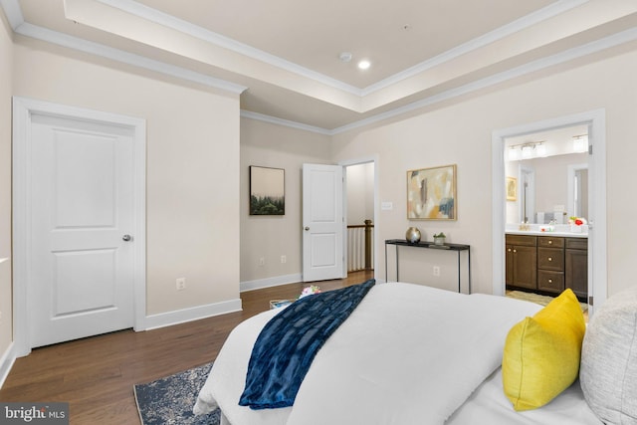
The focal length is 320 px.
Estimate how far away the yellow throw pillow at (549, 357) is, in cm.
94.9
